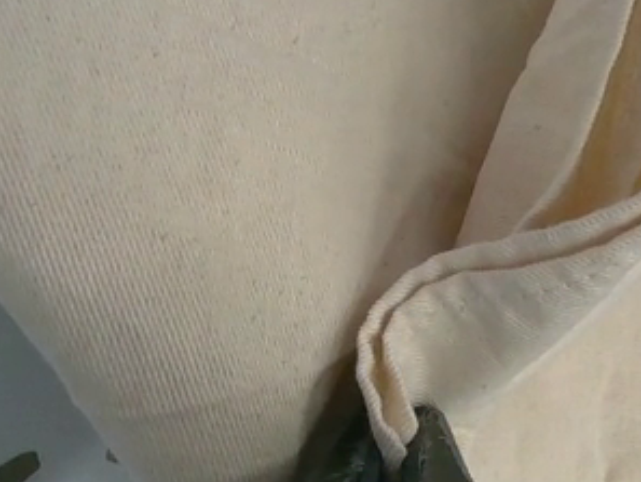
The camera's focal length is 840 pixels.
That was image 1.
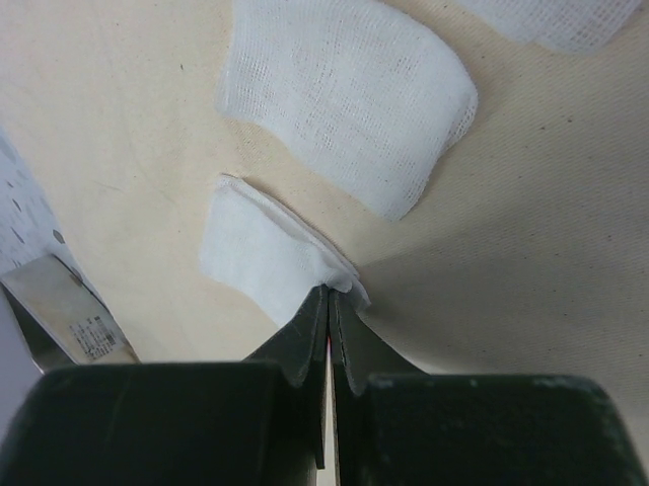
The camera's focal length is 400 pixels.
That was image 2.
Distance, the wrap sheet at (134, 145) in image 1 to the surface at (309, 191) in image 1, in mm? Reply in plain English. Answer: It comes to 26 millimetres.
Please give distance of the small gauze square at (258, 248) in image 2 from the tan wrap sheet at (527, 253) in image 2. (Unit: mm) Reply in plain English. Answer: Close to 96 millimetres.
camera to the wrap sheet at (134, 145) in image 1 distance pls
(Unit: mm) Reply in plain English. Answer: Approximately 114 millimetres.
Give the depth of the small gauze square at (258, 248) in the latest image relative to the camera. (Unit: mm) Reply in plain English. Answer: The camera is 154 millimetres from the small gauze square at (258, 248) in the latest image.
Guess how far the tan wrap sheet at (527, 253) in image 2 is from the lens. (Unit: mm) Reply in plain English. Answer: I'd estimate 96 millimetres.
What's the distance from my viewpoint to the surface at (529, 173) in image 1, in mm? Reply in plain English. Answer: 148 millimetres, roughly.
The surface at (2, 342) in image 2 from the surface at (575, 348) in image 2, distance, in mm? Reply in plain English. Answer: I get 824 millimetres.
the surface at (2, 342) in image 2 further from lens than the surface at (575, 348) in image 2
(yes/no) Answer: Yes.
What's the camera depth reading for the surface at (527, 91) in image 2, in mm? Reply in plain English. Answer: The surface at (527, 91) in image 2 sits about 79 millimetres away.
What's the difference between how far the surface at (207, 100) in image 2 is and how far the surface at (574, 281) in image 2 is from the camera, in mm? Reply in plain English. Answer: 39 millimetres behind.
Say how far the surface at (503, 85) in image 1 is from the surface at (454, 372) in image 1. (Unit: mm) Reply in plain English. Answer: Roughly 59 millimetres.
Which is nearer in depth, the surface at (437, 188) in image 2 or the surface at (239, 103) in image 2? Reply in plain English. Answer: Pretty sure it's the surface at (437, 188) in image 2.
